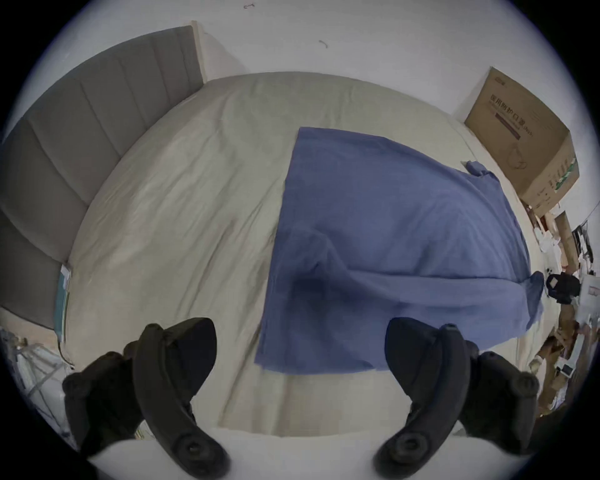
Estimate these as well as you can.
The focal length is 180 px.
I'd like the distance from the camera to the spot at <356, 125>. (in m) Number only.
0.327
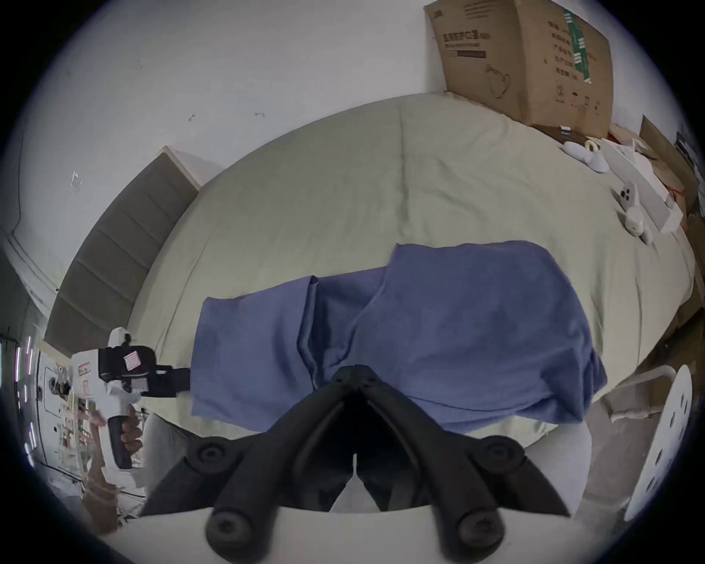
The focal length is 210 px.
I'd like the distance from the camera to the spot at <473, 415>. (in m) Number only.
0.126
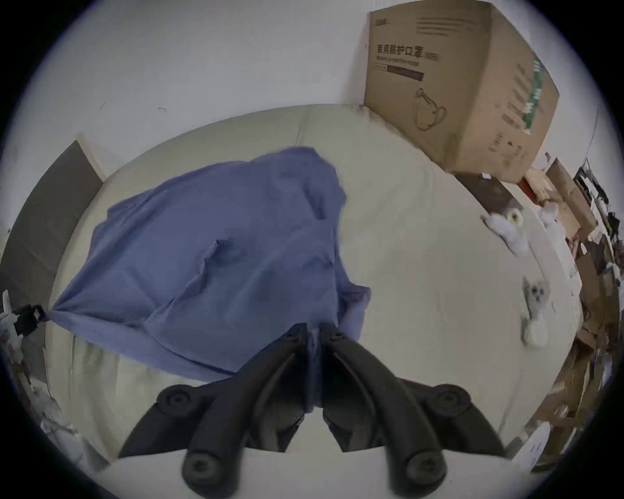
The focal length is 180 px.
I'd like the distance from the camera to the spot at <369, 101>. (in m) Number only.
0.626
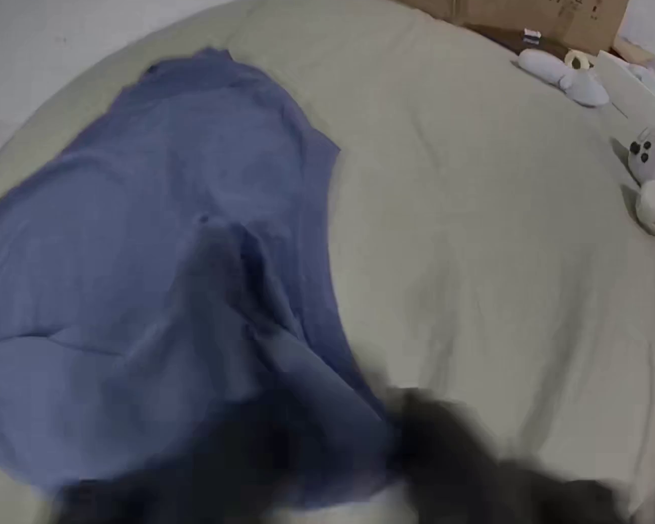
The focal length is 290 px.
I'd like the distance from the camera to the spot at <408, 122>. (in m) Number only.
0.199
